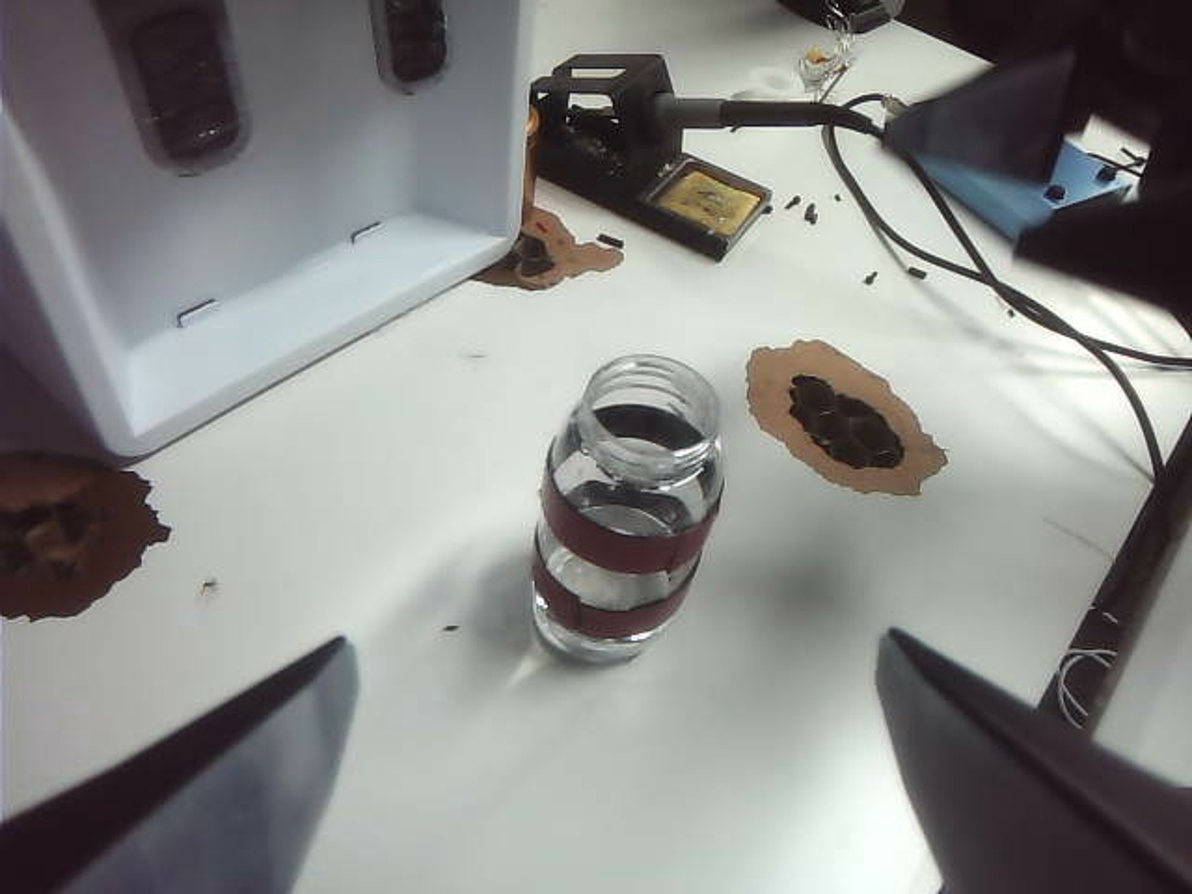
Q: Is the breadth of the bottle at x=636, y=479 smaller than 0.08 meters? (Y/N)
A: Y
